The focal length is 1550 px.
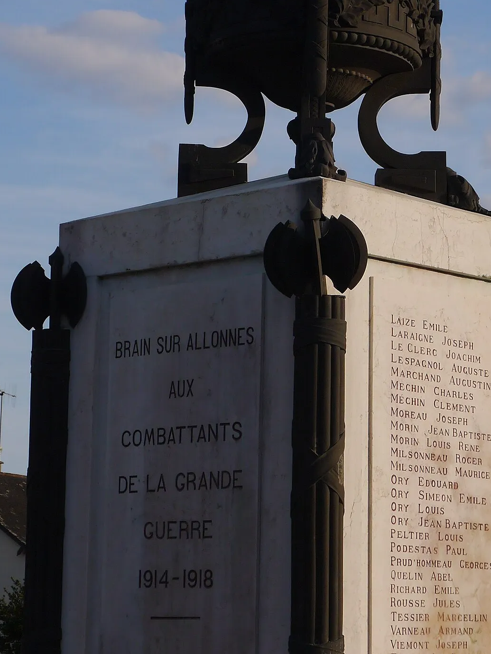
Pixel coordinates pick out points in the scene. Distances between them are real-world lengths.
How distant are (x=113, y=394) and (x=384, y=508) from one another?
4.31 ft

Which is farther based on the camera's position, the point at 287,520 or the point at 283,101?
the point at 283,101

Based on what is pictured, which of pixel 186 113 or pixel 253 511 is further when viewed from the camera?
pixel 186 113

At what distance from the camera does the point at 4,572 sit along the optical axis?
131 ft

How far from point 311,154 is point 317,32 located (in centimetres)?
57

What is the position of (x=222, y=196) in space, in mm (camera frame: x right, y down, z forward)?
(-94, -537, 6359)

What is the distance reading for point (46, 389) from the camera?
673 cm

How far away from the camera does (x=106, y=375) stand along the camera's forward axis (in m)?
6.68

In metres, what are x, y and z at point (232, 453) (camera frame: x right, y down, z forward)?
(-0.05, 0.50, 6.12)

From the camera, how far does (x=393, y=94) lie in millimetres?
7119

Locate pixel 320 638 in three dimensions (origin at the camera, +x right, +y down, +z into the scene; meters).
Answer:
(0.27, 1.12, 5.62)

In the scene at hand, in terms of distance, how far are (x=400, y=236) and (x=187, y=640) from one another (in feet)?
5.96

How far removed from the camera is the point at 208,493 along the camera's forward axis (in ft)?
20.2

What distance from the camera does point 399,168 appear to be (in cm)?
677

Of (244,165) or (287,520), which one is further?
(244,165)

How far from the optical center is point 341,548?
573cm

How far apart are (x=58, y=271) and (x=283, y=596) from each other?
1.87 metres

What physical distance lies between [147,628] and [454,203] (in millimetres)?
2241

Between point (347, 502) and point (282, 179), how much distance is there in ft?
4.68

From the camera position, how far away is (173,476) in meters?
6.31

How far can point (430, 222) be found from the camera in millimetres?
6411
